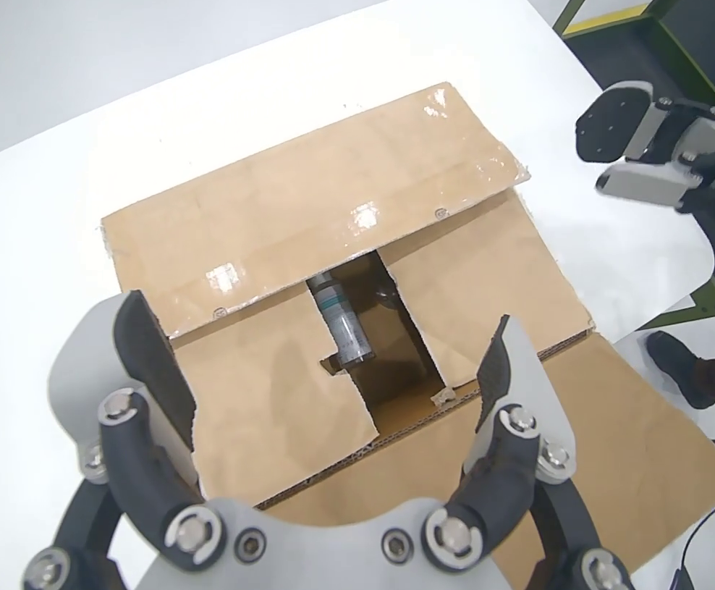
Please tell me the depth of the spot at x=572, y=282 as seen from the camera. 455 millimeters.
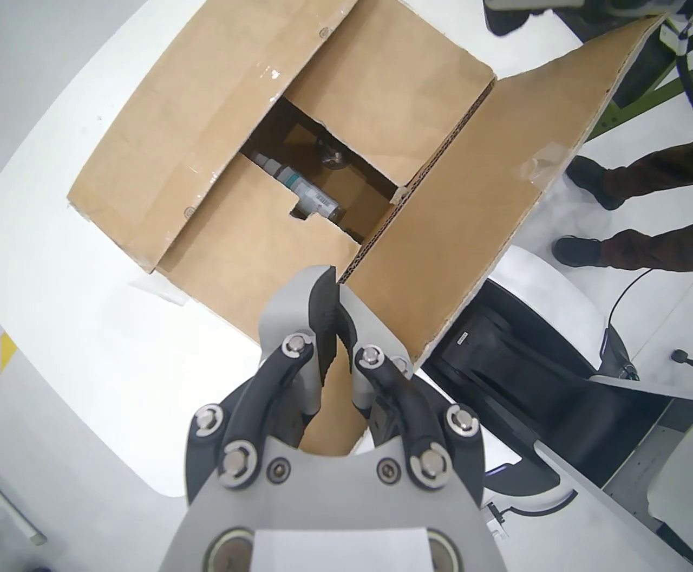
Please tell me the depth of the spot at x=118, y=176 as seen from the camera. 205 millimeters.
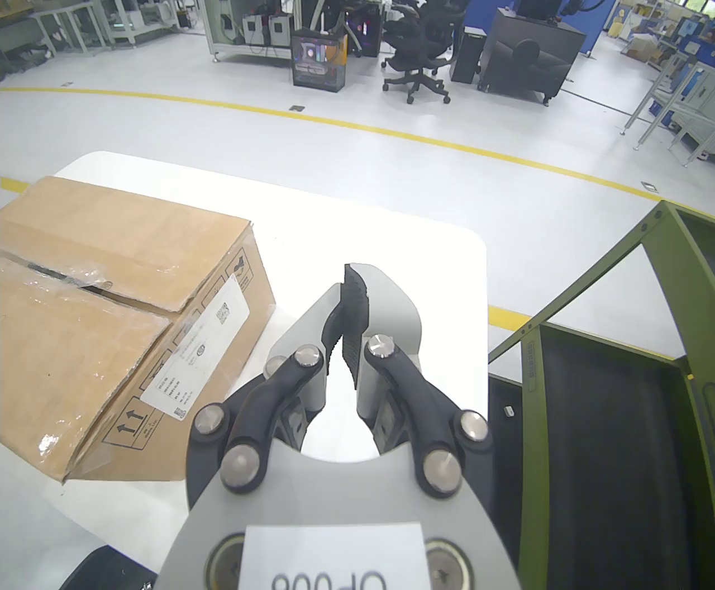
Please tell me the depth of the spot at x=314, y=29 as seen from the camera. 2431 millimeters.
